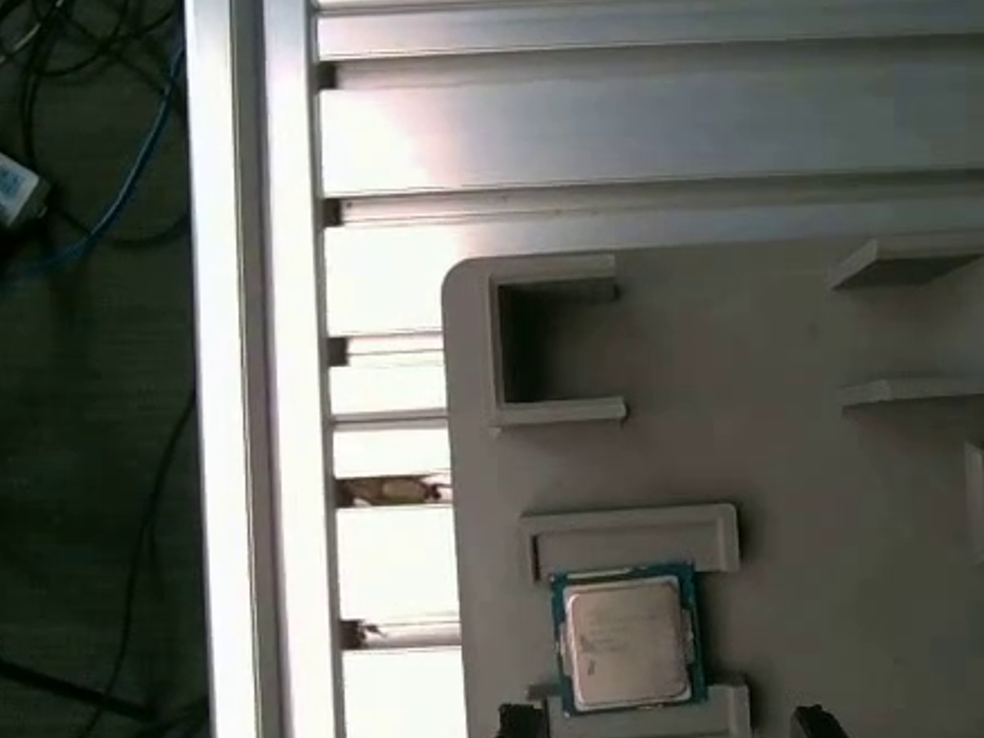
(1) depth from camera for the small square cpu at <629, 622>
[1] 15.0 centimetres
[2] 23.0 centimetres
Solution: [2] 23.0 centimetres
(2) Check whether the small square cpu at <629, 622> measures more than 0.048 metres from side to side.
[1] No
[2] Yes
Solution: [1] No
